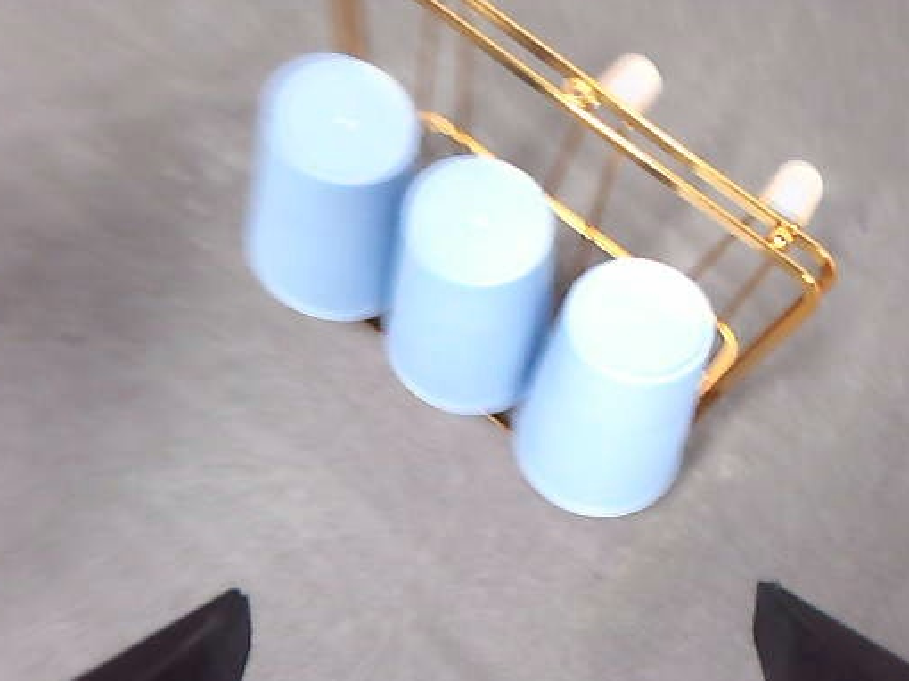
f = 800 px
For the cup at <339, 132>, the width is 6.2 cm.
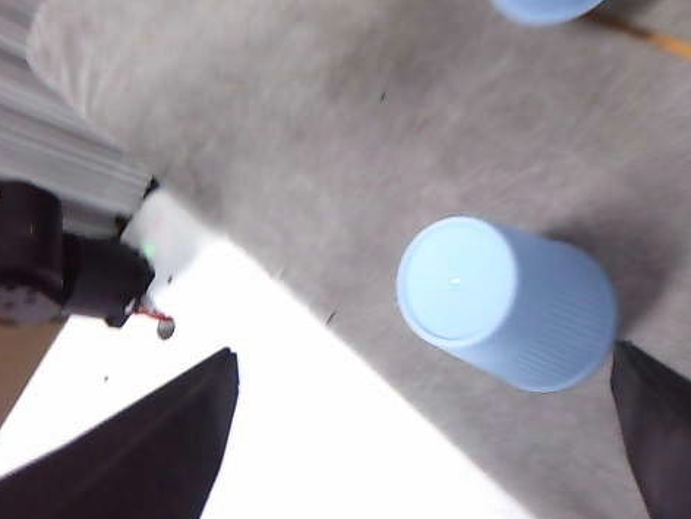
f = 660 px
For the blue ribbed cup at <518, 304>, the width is 6.6 cm.
